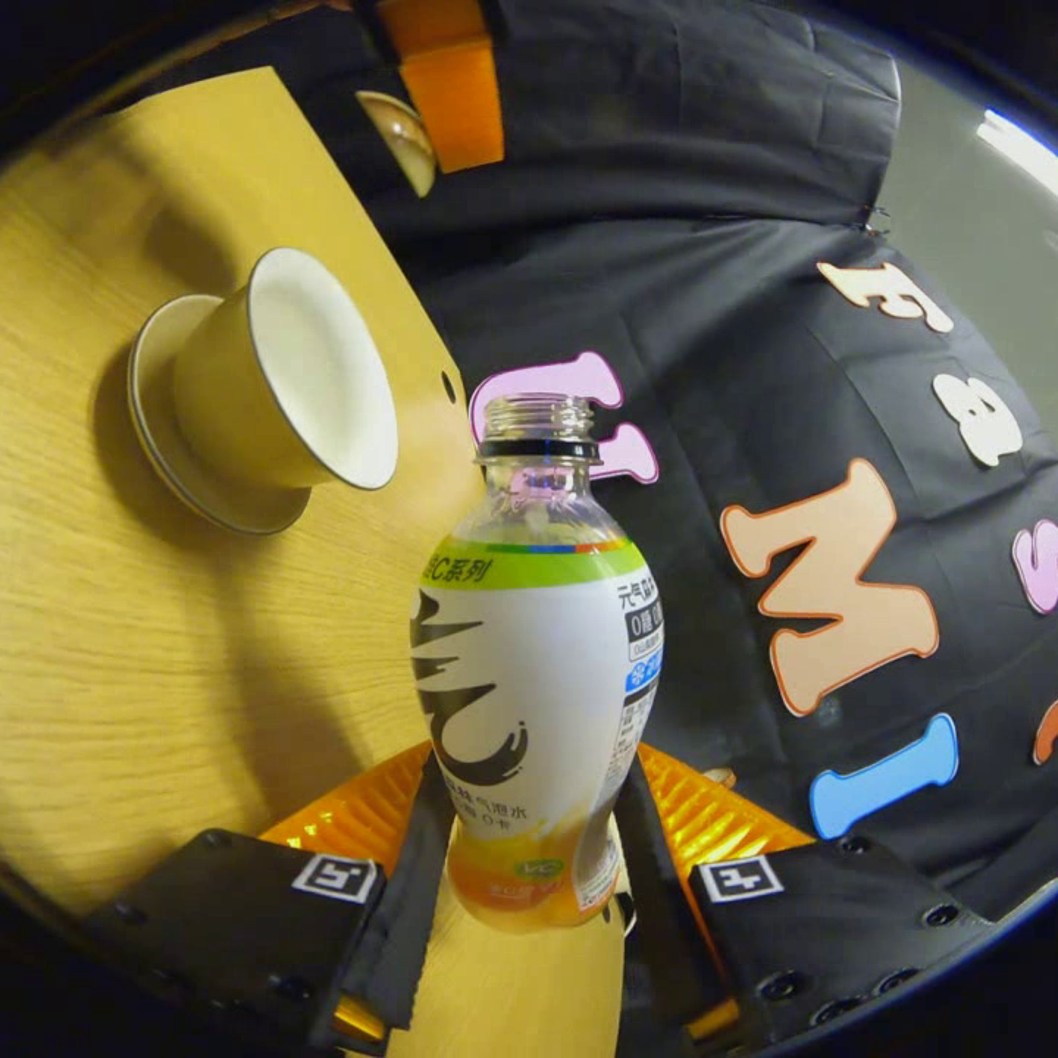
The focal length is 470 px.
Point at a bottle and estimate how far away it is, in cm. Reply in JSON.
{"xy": [534, 637], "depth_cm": 8.3}
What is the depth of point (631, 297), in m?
0.71
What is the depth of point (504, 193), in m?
0.67
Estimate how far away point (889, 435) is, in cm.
67.8
